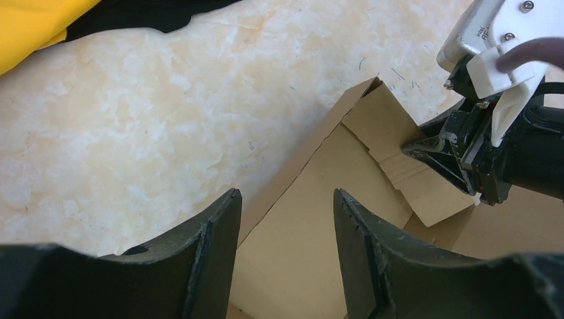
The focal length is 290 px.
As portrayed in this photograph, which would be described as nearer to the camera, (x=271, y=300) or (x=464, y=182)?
(x=464, y=182)

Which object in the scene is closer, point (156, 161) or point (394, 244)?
point (394, 244)

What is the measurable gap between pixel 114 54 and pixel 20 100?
106 millimetres

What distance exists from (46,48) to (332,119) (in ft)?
1.06

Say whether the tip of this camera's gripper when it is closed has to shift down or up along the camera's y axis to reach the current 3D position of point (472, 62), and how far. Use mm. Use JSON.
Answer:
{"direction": "up", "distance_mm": 66}

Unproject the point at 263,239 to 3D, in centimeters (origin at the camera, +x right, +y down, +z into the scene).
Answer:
(-2.6, 8.9, 31.8)

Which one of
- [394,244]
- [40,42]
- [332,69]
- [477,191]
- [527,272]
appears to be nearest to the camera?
[527,272]

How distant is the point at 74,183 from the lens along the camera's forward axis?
0.30 metres

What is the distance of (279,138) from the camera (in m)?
0.35

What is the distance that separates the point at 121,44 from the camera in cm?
32.9

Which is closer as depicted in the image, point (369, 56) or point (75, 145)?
point (75, 145)

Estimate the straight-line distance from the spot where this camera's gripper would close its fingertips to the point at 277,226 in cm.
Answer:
18.3

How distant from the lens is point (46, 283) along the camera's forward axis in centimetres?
3.3

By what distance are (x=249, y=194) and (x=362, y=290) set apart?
0.25 m

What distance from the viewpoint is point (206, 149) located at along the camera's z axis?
0.33 m

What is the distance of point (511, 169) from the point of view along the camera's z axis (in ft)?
0.63

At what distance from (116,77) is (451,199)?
1.310ft

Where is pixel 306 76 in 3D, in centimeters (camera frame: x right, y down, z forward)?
(2.5, -10.7, 36.8)

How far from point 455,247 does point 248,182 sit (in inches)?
9.64

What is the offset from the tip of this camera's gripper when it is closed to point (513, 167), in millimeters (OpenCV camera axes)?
(151, -14, 40)

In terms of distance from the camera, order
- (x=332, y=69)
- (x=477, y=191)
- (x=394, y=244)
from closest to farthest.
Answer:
1. (x=394, y=244)
2. (x=477, y=191)
3. (x=332, y=69)

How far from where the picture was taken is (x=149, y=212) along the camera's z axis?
311mm

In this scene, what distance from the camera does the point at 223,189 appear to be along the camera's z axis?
32.9 centimetres

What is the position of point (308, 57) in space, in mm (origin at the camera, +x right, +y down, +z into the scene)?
(28, -132, 372)

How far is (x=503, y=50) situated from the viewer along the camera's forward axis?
5.25 inches

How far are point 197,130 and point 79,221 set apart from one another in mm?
154

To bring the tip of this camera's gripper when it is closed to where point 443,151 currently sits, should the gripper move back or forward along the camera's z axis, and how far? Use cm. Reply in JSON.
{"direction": "forward", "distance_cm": 7.0}
